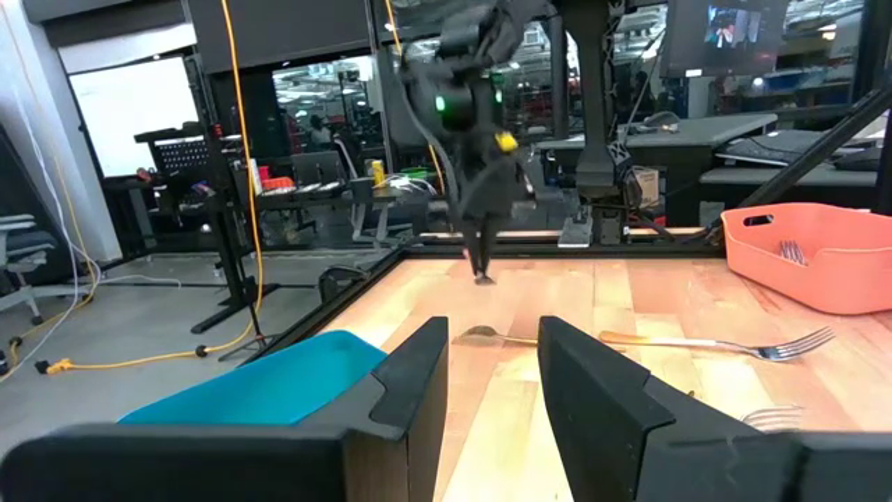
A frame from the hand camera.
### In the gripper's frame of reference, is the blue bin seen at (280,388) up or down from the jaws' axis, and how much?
206 millimeters down

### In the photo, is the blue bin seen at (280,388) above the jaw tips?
no

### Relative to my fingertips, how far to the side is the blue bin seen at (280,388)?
170 millimeters to the left

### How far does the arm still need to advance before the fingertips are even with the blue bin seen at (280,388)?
257 millimeters

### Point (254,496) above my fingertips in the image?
no

